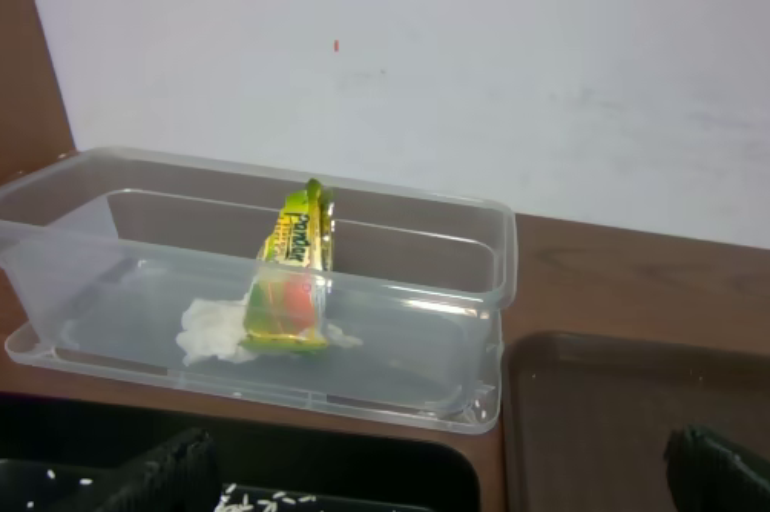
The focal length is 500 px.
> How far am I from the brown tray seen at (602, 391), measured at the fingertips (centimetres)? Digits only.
28.4
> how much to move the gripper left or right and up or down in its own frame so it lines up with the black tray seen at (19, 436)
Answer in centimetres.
22.0 left, 11.6 down
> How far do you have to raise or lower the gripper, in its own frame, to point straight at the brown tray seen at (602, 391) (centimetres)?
15.5 down
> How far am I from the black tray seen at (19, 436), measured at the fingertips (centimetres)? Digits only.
27.7
